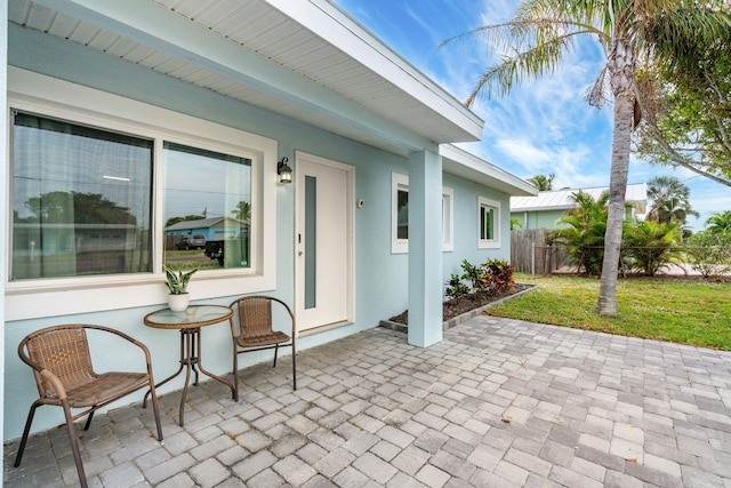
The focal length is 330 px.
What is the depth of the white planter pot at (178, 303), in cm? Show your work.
Edges: (167, 301), (189, 301)
Real span ~ 19.1 cm
Span in pixels = 189 - 167 = 22 px
Depth = focal length * real span / span in pixels = 330 * 19.1 / 22 = 286.5 cm
